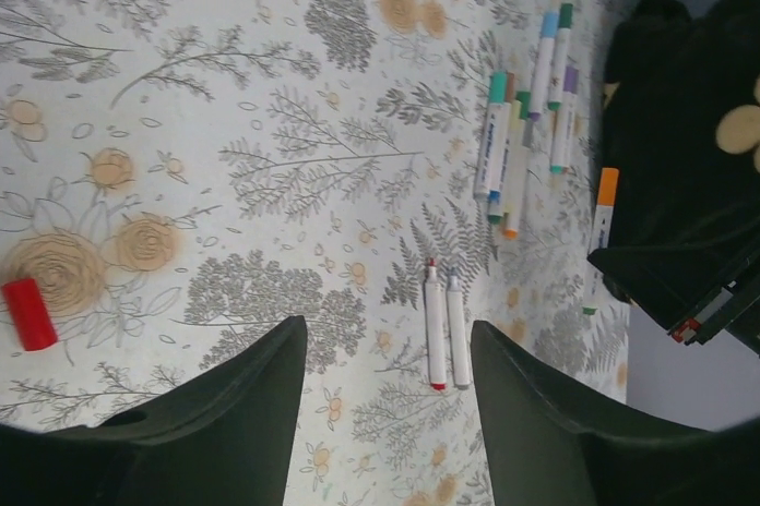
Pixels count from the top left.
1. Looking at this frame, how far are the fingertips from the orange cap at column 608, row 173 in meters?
0.304 m.
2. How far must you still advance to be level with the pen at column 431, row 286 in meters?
0.152 m.
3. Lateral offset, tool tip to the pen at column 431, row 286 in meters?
0.030 m to the right.
